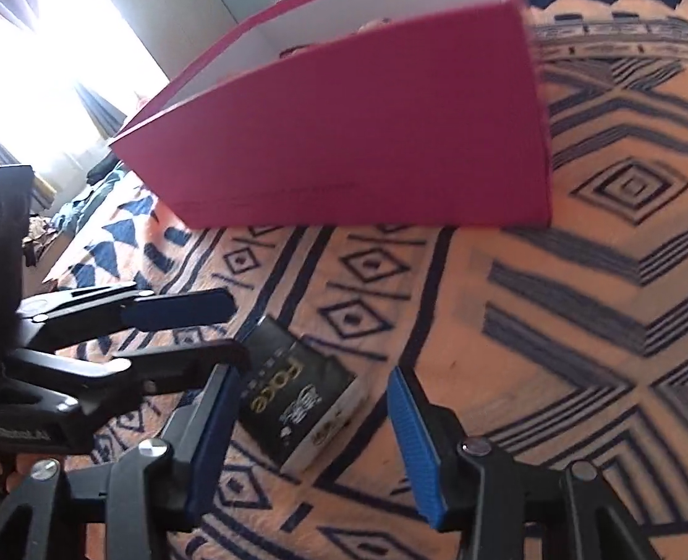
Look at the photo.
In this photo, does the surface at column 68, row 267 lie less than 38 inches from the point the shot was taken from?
yes
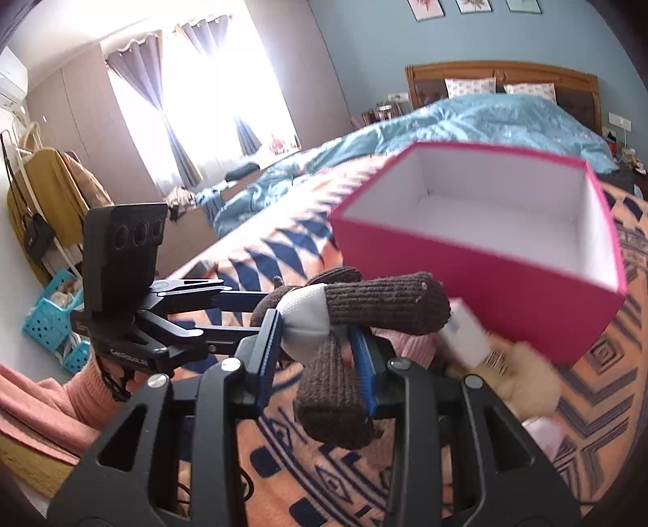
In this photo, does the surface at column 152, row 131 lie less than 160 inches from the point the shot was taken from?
yes
